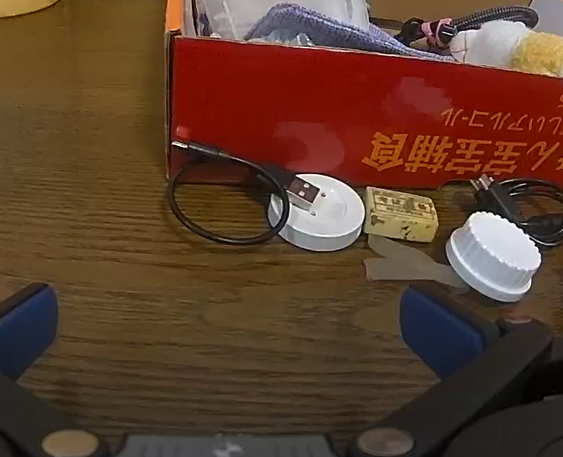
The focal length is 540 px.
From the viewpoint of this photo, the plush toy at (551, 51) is 25.9 cm away.
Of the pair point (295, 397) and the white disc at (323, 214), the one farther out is the white disc at (323, 214).
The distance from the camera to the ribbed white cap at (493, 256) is 19.7 cm.
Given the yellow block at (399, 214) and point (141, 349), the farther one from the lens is the yellow block at (399, 214).
